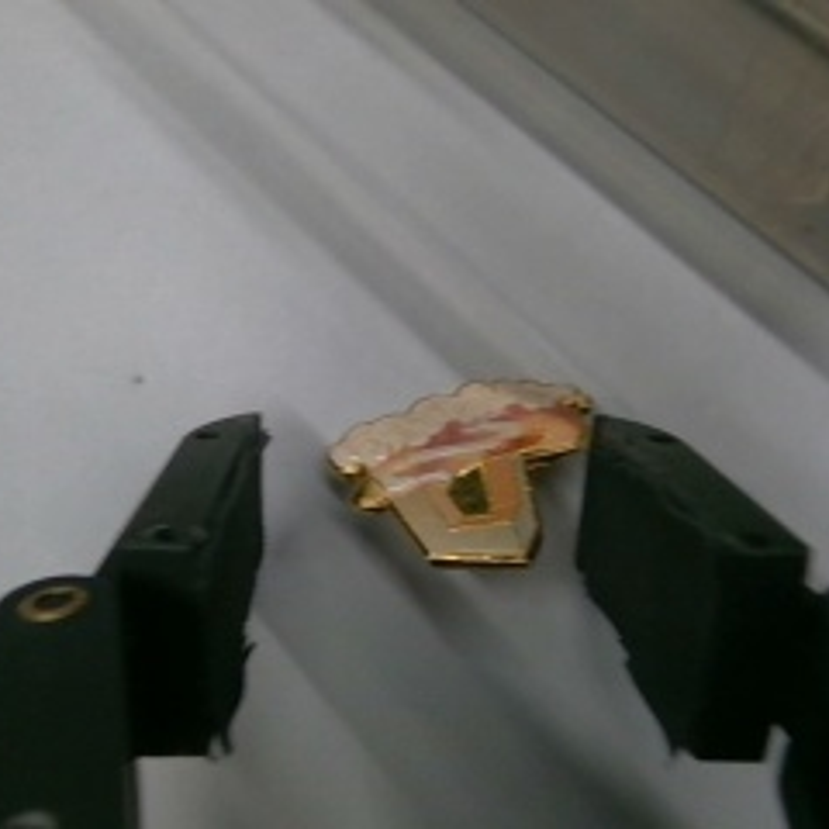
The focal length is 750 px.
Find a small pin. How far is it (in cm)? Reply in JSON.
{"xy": [433, 461], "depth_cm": 10.7}
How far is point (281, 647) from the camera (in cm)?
10.7
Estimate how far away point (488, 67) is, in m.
0.13
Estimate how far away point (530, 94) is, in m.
0.13
